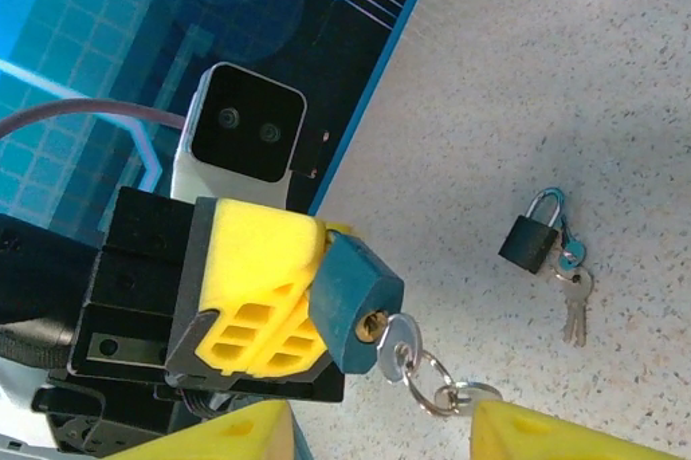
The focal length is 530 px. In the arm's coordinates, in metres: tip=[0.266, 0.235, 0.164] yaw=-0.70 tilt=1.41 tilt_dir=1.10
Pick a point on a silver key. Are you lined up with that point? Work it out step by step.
Silver key: at (576, 280)
Where the gripper would land, going straight down: below the image
Gap right in the image ~ -0.035 m
Gap up in the image ~ 0.139 m
Image right, in the arm's axes = (cos(yaw), sin(yaw)) = (cos(-0.70), sin(-0.70)) = (0.765, -0.644)
Image up, in the arm's axes = (-sin(yaw), cos(yaw)) = (0.644, 0.765)
Move = gap right * image right + gap up * image up = -0.035 * (0.765, -0.644) + 0.139 * (0.644, 0.765) = (0.063, 0.129) m
Target = tip + move = (0.266, 0.235) + (0.063, 0.129) = (0.329, 0.364) m
Length of the move = sqrt(0.063**2 + 0.129**2) = 0.144 m
Lined up (within 0.02 m)? 0.144 >= 0.02, so no
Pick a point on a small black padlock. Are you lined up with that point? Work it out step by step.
Small black padlock: at (530, 239)
Where the gripper would land, going straight down: below the image
Gap right in the image ~ -0.046 m
Gap up in the image ~ 0.174 m
Image right, in the arm's axes = (cos(yaw), sin(yaw)) = (cos(-0.70), sin(-0.70)) = (0.765, -0.644)
Image up, in the arm's axes = (-sin(yaw), cos(yaw)) = (0.644, 0.765)
Move = gap right * image right + gap up * image up = -0.046 * (0.765, -0.644) + 0.174 * (0.644, 0.765) = (0.077, 0.163) m
Target = tip + move = (0.266, 0.235) + (0.077, 0.163) = (0.343, 0.398) m
Length of the move = sqrt(0.077**2 + 0.163**2) = 0.180 m
Lined up (within 0.02 m)? 0.180 >= 0.02, so no
